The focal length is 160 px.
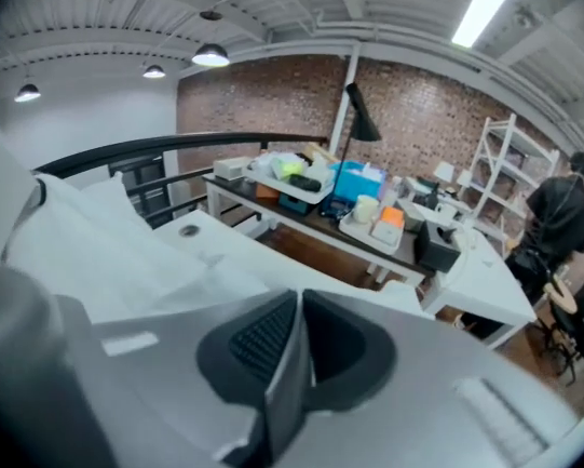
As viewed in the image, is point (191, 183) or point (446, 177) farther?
point (191, 183)

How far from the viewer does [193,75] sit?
9.967 ft

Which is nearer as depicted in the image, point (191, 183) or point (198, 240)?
point (198, 240)

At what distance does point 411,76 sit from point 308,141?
1.836 metres

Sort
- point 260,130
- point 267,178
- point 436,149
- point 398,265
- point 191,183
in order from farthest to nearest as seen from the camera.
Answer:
point 191,183 → point 260,130 → point 436,149 → point 267,178 → point 398,265

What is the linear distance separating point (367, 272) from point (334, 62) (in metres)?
3.048

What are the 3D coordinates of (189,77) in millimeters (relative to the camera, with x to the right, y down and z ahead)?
(-3266, -4607, 3146)

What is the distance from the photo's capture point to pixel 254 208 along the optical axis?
747 millimetres

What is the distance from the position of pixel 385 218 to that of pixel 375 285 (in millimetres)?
1033

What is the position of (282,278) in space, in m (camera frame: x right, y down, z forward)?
(-0.023, 0.104, 0.379)

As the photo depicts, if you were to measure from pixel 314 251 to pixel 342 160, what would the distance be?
117.5 centimetres

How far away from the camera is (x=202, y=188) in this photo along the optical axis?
15.657 feet

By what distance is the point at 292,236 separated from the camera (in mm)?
1772

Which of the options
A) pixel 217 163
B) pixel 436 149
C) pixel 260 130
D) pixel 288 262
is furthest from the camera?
pixel 260 130

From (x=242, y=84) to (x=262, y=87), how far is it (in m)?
0.619

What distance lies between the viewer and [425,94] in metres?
1.310

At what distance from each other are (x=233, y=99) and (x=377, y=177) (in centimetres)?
384.7

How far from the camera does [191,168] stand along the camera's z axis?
469.0cm

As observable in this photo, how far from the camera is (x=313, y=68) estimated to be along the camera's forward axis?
1855 millimetres

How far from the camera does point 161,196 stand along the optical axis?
199.39 inches

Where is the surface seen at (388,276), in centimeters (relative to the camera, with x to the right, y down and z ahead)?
(92.6, 43.3, 143.9)

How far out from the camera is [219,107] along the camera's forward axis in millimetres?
3120

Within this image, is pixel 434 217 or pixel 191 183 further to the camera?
pixel 191 183
